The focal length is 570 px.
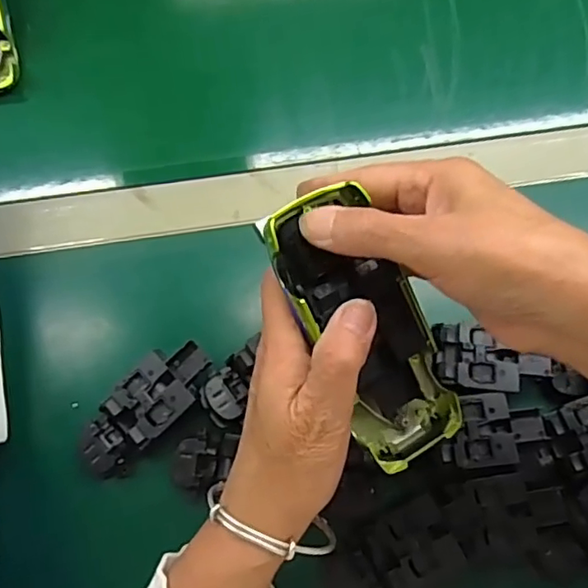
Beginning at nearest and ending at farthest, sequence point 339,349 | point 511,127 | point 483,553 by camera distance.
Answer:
1. point 339,349
2. point 483,553
3. point 511,127

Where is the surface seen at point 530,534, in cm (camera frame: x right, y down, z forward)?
(14.1, 14.4, 33.8)

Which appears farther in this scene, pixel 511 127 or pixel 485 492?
pixel 511 127

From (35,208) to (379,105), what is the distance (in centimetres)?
27.5

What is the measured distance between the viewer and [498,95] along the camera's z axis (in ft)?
1.497

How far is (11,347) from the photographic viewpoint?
1.374 feet

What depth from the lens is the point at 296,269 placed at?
0.264 metres

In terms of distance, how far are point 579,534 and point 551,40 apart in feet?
1.236

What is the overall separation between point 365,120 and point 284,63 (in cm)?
8.6

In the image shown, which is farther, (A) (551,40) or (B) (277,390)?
(A) (551,40)

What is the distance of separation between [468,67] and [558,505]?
0.334 meters

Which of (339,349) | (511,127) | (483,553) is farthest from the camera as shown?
(511,127)

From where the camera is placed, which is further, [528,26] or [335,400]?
[528,26]

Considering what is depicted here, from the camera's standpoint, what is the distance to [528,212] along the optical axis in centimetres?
22.2

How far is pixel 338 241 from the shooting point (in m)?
0.243

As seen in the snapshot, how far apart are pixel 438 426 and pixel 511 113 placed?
28.9cm

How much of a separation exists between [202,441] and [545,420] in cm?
21.8

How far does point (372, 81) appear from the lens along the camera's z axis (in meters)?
0.460

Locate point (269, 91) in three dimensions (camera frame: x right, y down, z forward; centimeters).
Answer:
(-2.0, -16.6, 46.3)

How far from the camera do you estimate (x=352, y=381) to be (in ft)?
0.792

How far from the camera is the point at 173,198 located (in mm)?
426

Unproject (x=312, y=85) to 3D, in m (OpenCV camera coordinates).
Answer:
(0.015, -0.170, 0.462)

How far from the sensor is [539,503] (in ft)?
1.120
